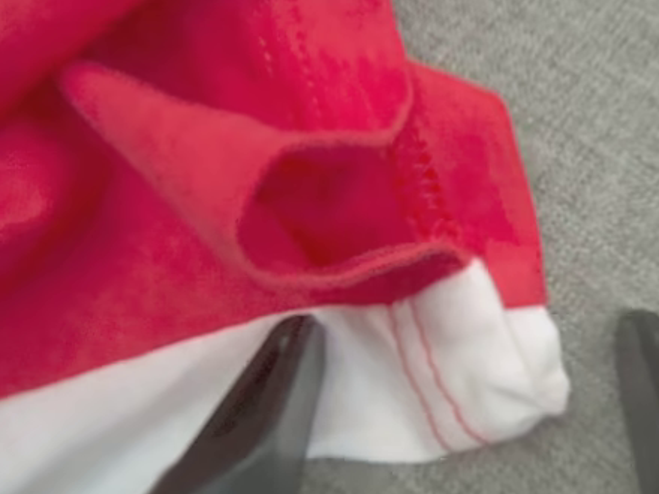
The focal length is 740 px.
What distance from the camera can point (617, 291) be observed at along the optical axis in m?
0.096

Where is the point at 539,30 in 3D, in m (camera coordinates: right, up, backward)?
(0.032, 0.033, -0.110)

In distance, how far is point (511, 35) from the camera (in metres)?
0.110

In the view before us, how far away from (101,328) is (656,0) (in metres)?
0.094

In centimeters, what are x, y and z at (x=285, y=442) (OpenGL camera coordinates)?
(-0.5, -2.2, -8.5)

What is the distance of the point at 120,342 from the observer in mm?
97

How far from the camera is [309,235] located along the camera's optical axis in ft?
0.319

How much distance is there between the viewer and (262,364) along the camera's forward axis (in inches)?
3.61

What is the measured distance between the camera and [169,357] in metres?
0.097

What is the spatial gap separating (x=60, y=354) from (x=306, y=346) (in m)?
0.030

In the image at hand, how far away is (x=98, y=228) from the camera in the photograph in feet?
0.329

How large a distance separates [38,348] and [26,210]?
17mm

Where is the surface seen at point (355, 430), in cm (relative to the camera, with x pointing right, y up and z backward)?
(0.3, -2.3, -9.3)

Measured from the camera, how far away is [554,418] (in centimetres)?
9.2

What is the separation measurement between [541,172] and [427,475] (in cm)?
4.5

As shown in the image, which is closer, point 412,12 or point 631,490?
point 631,490

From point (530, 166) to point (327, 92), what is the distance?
0.030 metres

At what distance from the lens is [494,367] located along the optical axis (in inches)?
3.44

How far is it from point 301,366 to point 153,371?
0.019m
